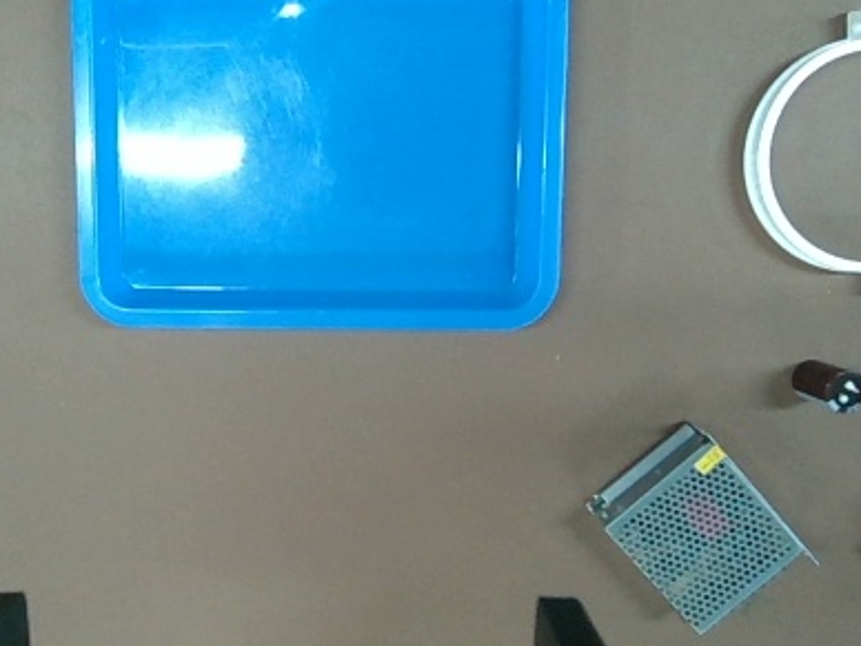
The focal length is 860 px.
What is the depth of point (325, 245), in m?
0.623
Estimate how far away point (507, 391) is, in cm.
63.6
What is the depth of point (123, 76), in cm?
60.9
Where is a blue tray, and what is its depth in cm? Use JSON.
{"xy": [320, 116], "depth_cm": 61.1}
